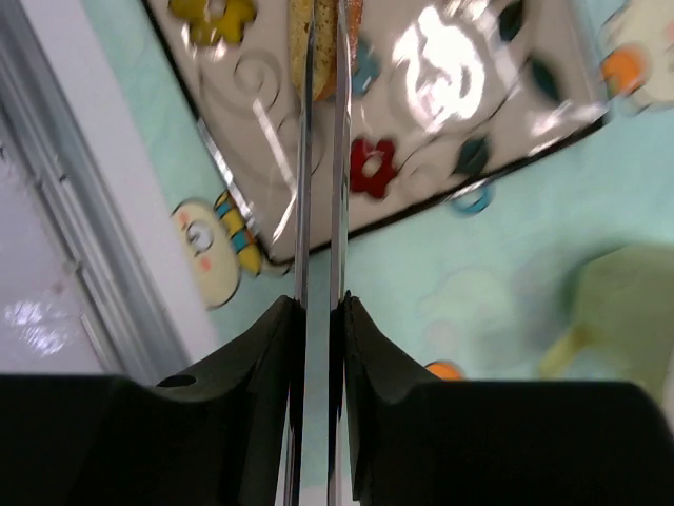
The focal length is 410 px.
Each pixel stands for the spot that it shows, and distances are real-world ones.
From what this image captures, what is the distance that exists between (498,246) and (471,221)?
0.076 ft

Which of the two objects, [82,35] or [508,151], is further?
[82,35]

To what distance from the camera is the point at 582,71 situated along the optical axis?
218 mm

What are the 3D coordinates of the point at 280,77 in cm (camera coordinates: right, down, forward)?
(-3.3, -10.7, 24.2)

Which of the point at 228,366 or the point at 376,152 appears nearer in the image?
the point at 228,366

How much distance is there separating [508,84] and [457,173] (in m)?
0.06

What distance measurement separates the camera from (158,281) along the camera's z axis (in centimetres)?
28.4

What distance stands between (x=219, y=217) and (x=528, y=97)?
0.650 ft

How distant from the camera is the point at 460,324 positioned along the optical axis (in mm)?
268

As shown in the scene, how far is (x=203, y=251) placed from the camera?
276 mm

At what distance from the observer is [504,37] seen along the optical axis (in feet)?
0.73

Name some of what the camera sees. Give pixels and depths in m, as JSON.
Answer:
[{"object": "mug", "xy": [621, 306], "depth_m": 0.187}]

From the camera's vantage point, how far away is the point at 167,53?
239 mm

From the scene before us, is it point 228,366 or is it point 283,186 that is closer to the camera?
point 228,366

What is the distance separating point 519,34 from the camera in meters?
0.22

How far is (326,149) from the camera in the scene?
241 mm

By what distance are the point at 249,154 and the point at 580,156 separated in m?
0.20

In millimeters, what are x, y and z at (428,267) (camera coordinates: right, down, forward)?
(58, 5, 263)
